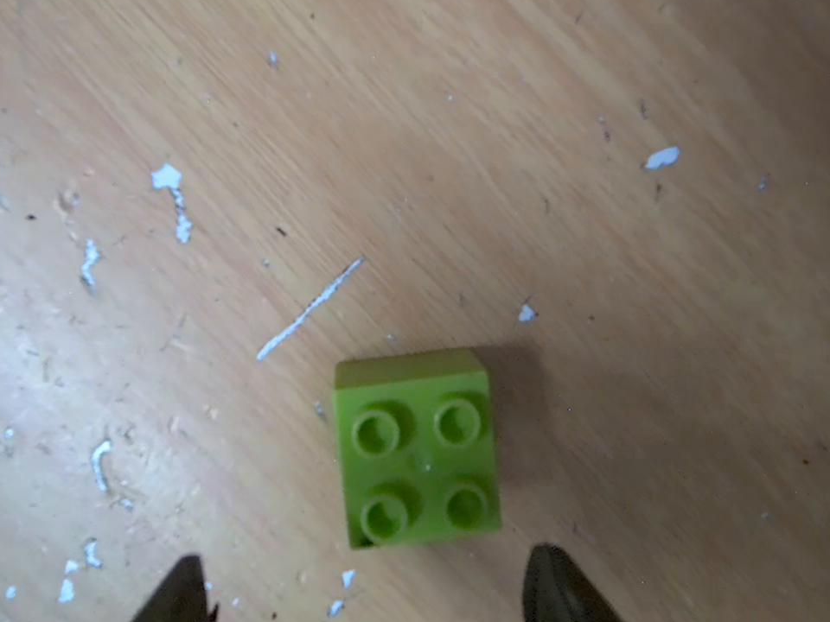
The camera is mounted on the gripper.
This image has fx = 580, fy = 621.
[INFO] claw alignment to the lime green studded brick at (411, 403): Right 1.0 cm, then up 1.1 cm.
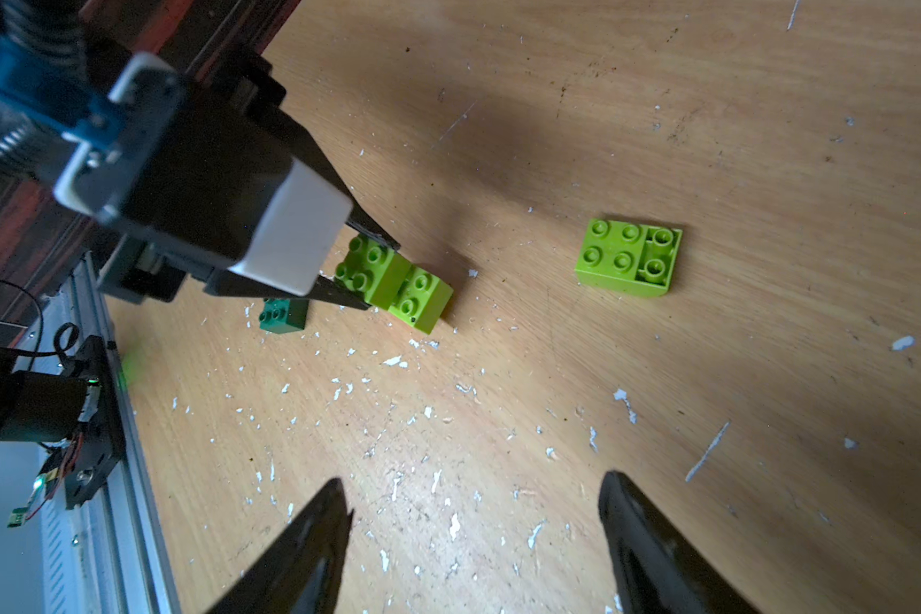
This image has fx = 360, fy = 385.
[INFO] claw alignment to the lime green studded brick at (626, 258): Right 8.3 cm, then up 1.6 cm.
